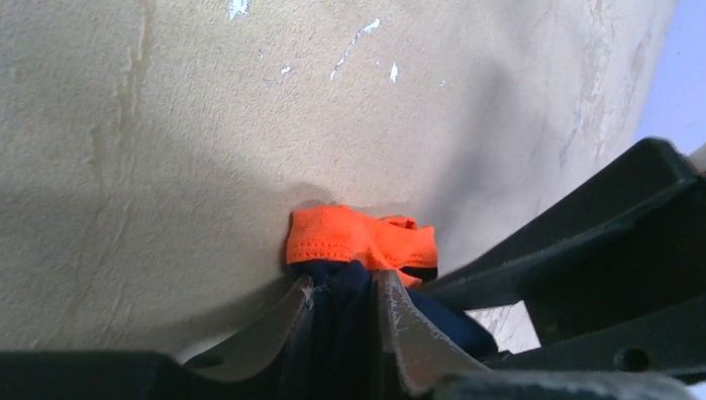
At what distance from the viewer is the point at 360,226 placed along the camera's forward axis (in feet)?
0.522

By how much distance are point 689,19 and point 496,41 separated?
63.0 centimetres

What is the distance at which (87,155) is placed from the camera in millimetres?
98

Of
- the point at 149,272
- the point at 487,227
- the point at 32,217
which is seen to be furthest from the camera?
the point at 487,227

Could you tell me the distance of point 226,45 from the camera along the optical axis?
115 millimetres

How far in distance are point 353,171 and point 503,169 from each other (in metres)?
0.151

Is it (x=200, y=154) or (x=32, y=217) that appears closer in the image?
(x=32, y=217)

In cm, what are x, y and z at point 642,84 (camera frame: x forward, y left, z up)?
(58.2, -40.6, 16.2)

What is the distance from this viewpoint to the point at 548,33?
276mm

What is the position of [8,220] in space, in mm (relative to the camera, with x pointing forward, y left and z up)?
(90, 69, -4)

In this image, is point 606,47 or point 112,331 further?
point 606,47

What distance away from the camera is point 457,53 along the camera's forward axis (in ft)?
0.652

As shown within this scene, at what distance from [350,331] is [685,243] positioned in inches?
4.53

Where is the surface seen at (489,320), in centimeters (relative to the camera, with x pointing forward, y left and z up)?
(34.5, -11.1, -9.8)

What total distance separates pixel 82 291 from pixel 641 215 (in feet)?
0.563

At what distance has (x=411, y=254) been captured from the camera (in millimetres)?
178

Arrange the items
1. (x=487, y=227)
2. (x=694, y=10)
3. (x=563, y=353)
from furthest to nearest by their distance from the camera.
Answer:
1. (x=694, y=10)
2. (x=487, y=227)
3. (x=563, y=353)

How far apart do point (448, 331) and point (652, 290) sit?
0.073 m

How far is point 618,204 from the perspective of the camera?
0.480 ft

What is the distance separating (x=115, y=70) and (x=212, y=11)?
0.091 feet

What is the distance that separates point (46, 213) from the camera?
9.5 cm

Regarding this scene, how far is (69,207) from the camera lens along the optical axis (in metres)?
0.098

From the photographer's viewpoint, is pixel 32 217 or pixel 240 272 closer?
pixel 32 217
